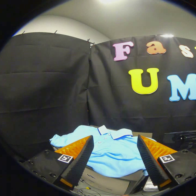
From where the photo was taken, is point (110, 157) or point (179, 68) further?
point (179, 68)

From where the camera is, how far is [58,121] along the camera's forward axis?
0.76m

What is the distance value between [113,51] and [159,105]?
90.8cm

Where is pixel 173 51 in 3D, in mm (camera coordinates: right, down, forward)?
(788, -633, 597)

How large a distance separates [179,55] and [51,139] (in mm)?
1339

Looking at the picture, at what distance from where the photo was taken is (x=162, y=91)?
2.322 ft

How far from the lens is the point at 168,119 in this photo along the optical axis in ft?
2.14

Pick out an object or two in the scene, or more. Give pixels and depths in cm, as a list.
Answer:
- light blue polo shirt (112, 152): 21.1 cm

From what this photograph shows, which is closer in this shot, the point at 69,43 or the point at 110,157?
the point at 110,157

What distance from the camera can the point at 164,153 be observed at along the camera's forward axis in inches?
2.36

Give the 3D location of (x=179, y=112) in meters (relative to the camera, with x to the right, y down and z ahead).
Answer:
(0.773, 0.155, 0.585)

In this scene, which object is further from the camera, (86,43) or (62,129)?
(86,43)

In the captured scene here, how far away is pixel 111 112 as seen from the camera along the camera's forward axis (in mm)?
937

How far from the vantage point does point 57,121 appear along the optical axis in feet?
2.47

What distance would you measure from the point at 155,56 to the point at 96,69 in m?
0.71

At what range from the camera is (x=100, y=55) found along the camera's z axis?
1002 mm

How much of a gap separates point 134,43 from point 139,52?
187 mm

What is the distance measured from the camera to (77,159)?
0.07m
